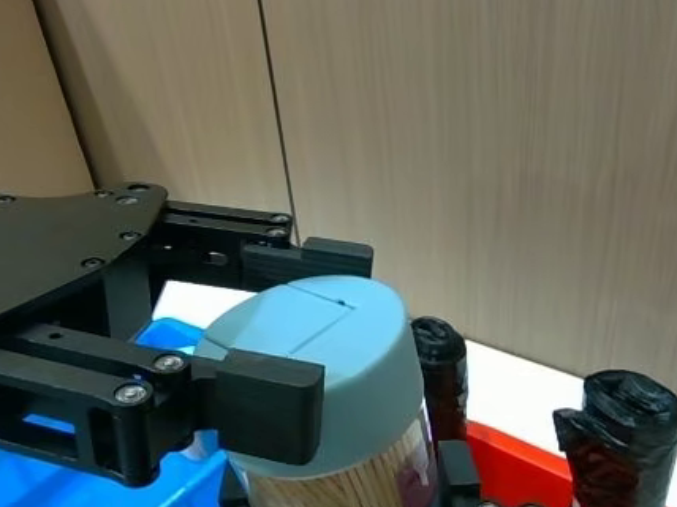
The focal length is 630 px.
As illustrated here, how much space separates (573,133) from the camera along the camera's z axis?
1.494 ft

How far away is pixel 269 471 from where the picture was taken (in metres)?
0.12

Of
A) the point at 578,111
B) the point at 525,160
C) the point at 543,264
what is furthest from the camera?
the point at 543,264

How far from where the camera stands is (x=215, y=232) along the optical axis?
0.561ft

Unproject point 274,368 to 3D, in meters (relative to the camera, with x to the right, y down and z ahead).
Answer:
(-0.011, 0.020, 0.105)

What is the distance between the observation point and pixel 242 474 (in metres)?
0.13

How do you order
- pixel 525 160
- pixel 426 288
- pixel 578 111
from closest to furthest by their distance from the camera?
pixel 578 111 → pixel 525 160 → pixel 426 288

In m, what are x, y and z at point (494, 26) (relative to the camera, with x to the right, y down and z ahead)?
(0.113, -0.164, 0.455)

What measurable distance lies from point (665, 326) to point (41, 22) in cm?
80.6

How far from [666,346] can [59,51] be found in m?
0.79

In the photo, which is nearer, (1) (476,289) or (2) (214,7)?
(1) (476,289)

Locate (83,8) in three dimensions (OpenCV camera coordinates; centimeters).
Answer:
(-30.6, -29.4, 75.2)

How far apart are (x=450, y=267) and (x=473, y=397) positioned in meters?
0.12

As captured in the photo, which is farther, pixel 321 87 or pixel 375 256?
pixel 375 256

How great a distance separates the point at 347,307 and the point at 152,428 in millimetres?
46

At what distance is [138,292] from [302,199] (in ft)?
1.69

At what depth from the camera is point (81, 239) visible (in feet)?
0.48

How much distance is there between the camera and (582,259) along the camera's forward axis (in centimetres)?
49.7

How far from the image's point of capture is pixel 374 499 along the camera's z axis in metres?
0.12

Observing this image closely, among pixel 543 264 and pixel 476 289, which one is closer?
pixel 543 264

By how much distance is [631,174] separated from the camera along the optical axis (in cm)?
44.2

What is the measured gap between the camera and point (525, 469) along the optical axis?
389 mm

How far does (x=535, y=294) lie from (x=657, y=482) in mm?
263
